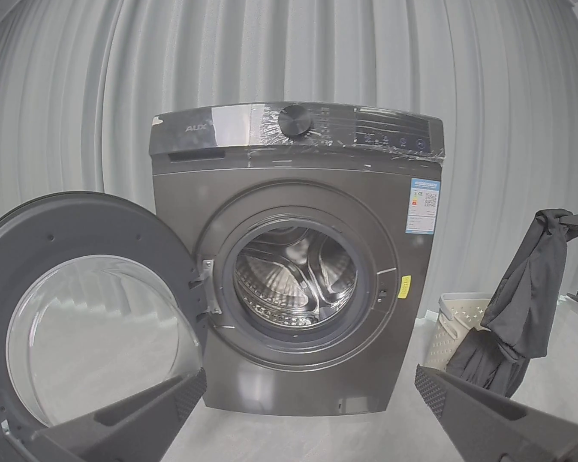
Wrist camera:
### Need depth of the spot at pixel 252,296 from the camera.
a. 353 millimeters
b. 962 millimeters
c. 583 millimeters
c

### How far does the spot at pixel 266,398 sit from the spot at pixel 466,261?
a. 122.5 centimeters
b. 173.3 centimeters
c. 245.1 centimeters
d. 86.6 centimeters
a

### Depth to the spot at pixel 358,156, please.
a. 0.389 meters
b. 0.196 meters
a

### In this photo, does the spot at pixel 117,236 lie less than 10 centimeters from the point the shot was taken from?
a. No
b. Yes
a

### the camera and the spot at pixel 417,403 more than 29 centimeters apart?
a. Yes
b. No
a

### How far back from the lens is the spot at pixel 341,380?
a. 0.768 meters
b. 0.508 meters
b

